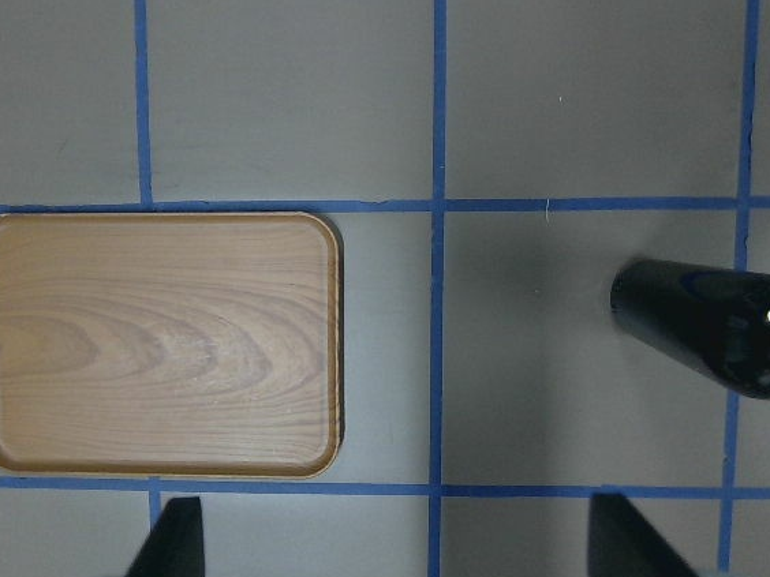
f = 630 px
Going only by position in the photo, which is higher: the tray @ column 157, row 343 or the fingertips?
The tray @ column 157, row 343 is higher in the photo.
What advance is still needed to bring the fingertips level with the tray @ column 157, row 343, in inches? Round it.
Close to 15 inches.
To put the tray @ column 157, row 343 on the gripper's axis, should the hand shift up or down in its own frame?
It's down in the gripper's frame.
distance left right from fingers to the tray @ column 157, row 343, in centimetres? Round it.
Close to 17 centimetres left.
